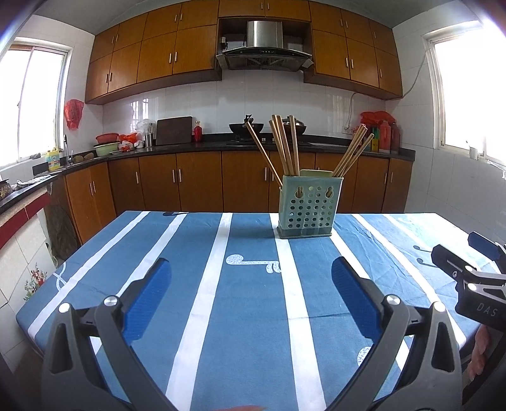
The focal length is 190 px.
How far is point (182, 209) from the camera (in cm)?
160.6
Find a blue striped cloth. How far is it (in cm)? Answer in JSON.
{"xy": [252, 323], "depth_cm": 21.6}
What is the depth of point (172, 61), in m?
1.308
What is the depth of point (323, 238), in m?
0.417
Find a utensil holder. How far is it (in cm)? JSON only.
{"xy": [308, 197], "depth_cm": 38.7}
